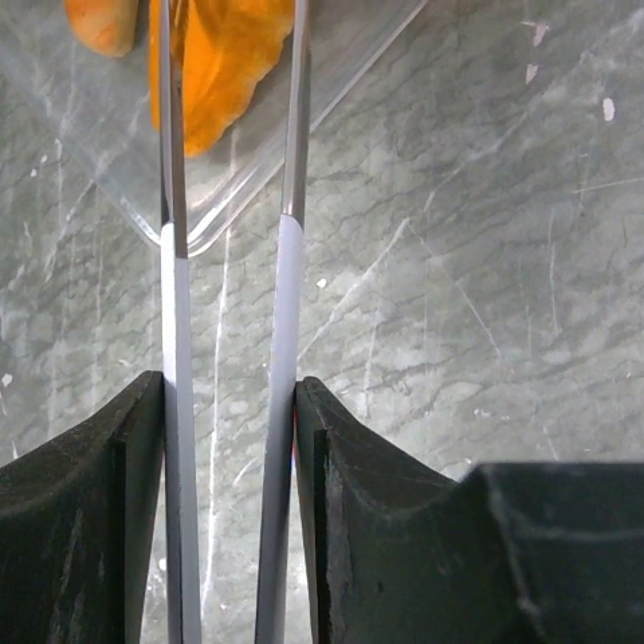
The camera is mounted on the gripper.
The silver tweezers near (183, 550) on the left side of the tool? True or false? True
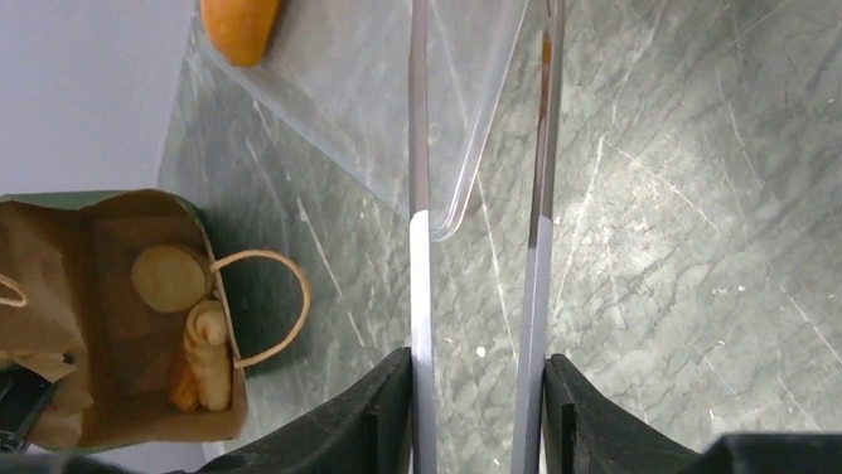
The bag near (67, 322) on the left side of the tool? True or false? True
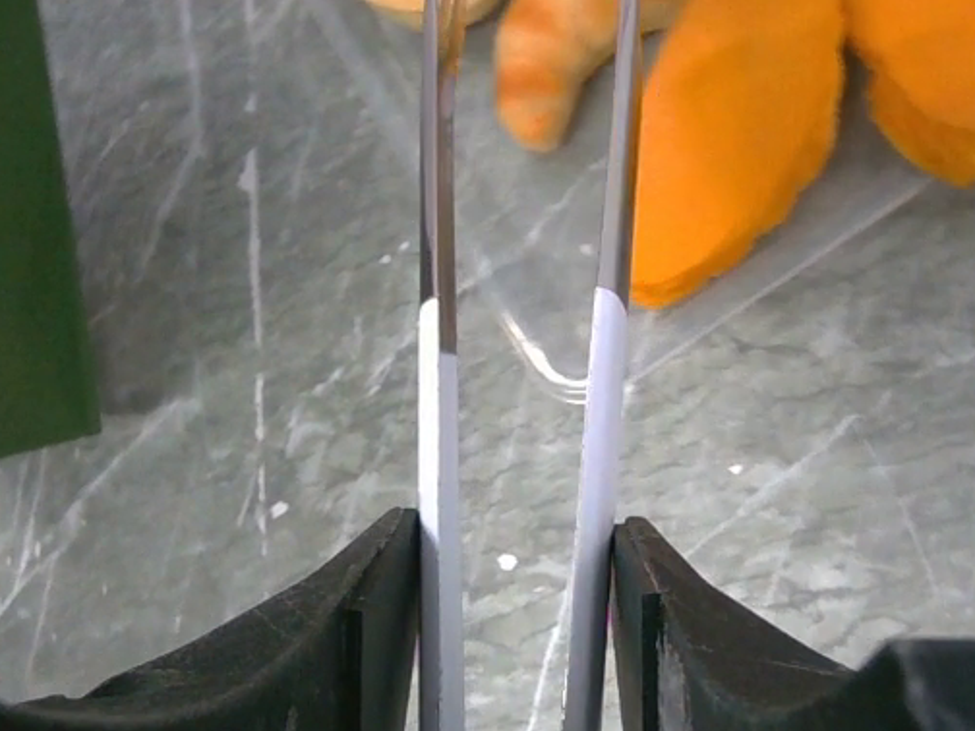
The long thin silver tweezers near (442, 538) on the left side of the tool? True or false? True
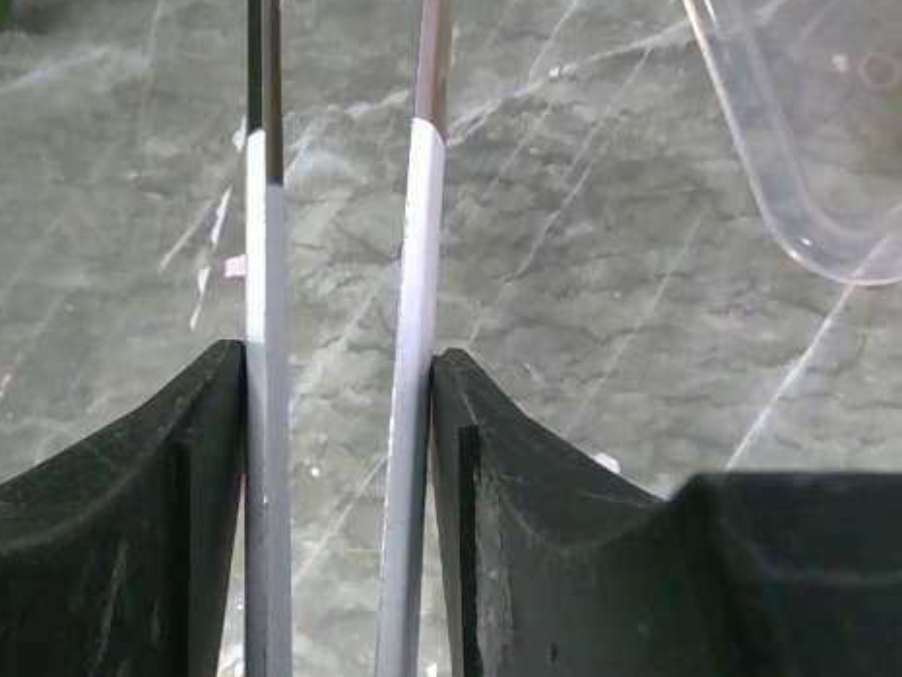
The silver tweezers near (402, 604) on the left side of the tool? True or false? False
